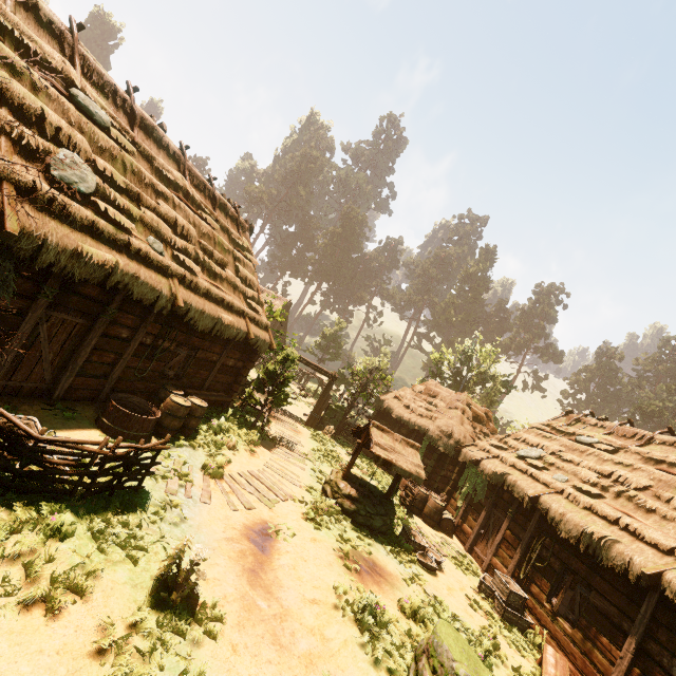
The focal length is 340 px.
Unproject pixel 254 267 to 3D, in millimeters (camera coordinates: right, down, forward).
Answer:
(-4002, -3348, 16109)

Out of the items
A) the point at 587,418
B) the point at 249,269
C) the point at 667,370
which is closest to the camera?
the point at 249,269

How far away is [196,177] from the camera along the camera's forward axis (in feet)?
41.1

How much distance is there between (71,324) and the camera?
768 cm

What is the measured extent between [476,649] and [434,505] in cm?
758

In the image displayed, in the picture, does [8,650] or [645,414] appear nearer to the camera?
[8,650]

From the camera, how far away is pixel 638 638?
7.49 m

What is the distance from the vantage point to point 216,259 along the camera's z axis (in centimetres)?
1223

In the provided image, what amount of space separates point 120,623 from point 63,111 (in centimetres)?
948

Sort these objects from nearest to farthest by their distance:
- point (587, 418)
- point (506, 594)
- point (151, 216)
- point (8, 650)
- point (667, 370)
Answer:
point (8, 650) → point (151, 216) → point (506, 594) → point (587, 418) → point (667, 370)

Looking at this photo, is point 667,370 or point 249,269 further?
point 667,370

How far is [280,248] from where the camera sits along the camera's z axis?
65.9 meters

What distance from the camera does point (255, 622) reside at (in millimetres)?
5238

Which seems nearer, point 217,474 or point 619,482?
point 217,474

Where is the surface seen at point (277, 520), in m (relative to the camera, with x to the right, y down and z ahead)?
(-1.50, 4.49, 8.33)

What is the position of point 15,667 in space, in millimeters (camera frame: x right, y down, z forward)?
(-3095, 3156, 3242)

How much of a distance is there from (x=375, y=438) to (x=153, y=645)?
297 inches

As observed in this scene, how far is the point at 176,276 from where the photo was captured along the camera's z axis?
951 cm

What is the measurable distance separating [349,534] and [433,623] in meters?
2.79

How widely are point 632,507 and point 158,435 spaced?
535 inches

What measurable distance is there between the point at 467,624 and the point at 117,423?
9.72m

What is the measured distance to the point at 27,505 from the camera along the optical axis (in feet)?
15.6

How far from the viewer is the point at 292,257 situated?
205 ft
